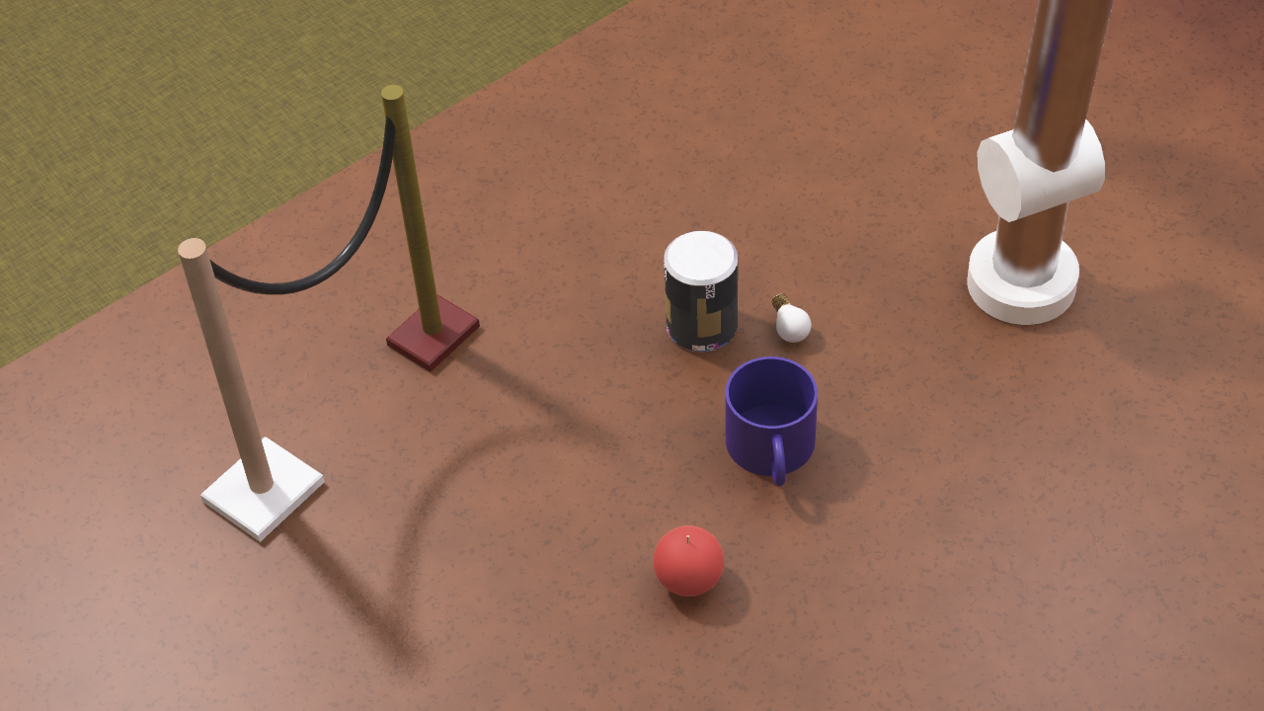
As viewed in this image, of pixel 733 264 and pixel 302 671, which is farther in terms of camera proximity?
pixel 733 264

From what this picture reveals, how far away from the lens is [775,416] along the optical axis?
6.761 ft

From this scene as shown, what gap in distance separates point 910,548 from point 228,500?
659 millimetres

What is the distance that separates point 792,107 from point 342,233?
1.737ft

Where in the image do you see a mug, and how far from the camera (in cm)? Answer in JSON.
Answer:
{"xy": [770, 417], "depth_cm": 206.0}

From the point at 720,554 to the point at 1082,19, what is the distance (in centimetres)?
58.1

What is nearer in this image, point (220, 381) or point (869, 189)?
point (220, 381)

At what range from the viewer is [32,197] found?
3326 millimetres

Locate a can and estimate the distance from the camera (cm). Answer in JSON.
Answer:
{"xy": [701, 290], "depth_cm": 204.5}

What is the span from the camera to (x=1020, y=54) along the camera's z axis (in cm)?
239.1

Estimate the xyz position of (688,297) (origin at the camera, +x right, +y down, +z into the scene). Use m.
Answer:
(0.056, -0.057, 2.057)

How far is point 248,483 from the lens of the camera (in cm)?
200.9

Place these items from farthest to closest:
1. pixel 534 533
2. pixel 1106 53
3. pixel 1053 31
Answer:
pixel 1106 53 > pixel 534 533 > pixel 1053 31

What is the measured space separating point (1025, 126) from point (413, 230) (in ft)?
1.953

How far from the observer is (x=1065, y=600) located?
1.915 m

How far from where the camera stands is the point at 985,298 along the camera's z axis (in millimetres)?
2125

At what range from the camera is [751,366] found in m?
2.018

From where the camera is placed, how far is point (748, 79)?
238.1cm

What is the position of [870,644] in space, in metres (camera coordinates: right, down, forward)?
(0.218, 0.264, 1.893)
